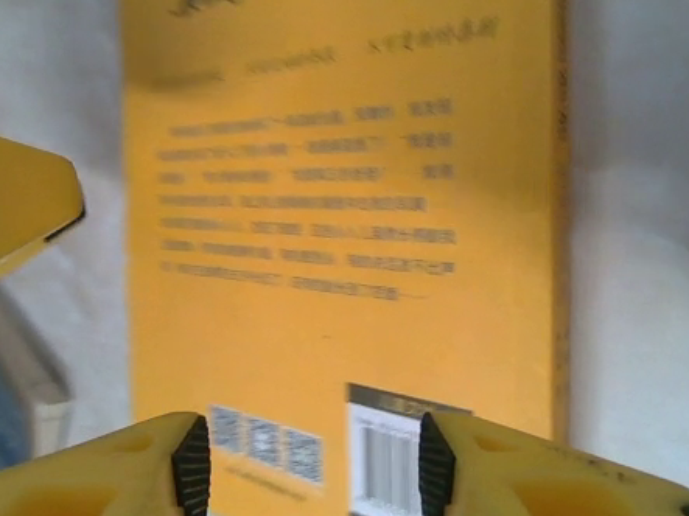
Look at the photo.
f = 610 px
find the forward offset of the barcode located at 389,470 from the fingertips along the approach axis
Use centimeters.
4.0cm
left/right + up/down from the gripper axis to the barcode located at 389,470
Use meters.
Right: 0.019m, down: 0.051m
